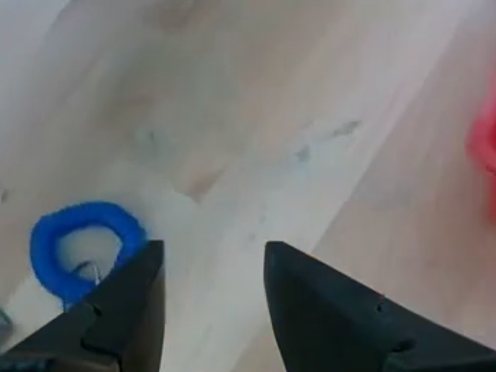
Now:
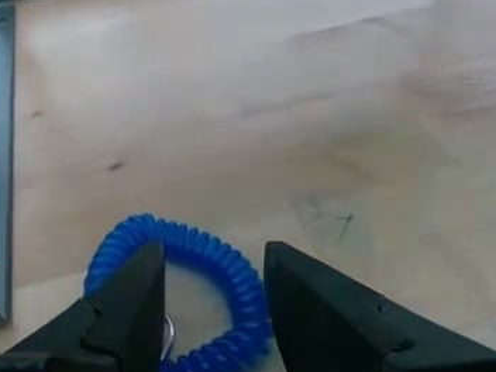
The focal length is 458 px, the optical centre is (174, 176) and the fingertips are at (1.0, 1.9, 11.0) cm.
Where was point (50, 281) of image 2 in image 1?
[19, 287]
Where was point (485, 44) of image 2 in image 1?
out of view
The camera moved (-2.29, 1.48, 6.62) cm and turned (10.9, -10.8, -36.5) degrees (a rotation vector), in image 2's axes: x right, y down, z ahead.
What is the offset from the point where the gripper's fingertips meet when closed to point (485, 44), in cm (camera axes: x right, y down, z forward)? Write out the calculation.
Same point in image 1: out of view, so can't triangulate
Depth ≈ 18.4 cm
Right of the camera ≈ 12.7 cm
Down from the camera ≈ -5.4 cm
Offset = (right, down, depth) − fingertips = (12.7, -5.4, 18.4) − (1.0, 1.9, 11.0) = (11.7, -7.3, 7.4) cm
Would closing now pinch that exact spot? no
